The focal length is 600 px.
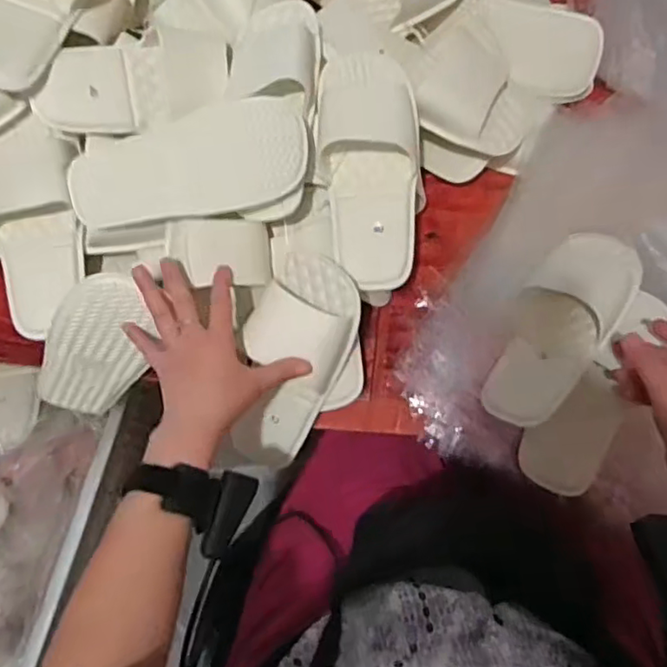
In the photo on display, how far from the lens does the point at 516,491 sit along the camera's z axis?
0.609 m

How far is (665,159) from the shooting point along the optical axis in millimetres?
713

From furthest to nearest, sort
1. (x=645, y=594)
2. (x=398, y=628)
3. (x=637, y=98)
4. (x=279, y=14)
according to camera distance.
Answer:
(x=637, y=98)
(x=279, y=14)
(x=645, y=594)
(x=398, y=628)

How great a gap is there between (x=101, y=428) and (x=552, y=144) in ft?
2.093

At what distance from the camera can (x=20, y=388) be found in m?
0.752

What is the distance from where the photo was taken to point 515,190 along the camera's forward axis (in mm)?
678

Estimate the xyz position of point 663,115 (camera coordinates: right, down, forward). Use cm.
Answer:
(40.7, -26.9, 72.3)

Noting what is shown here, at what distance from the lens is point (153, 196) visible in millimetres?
584

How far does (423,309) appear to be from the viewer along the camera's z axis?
66.2 cm

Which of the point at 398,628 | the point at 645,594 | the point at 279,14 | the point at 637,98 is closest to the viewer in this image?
the point at 398,628

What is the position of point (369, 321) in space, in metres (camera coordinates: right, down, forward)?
(0.041, -0.014, 0.676)

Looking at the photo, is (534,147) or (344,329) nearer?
(344,329)

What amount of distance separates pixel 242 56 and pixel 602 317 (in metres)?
0.458

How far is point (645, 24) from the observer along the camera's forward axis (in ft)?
2.406

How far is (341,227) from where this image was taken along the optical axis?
598 mm

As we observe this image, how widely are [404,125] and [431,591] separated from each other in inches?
17.09

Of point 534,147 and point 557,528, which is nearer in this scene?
point 557,528

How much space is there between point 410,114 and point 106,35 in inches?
12.83

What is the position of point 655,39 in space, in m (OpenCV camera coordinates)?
(0.404, -0.369, 0.735)

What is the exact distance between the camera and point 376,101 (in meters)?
0.600

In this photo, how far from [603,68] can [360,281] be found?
0.432m

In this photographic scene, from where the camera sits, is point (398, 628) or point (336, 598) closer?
point (398, 628)

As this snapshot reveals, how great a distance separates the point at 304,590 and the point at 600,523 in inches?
11.70
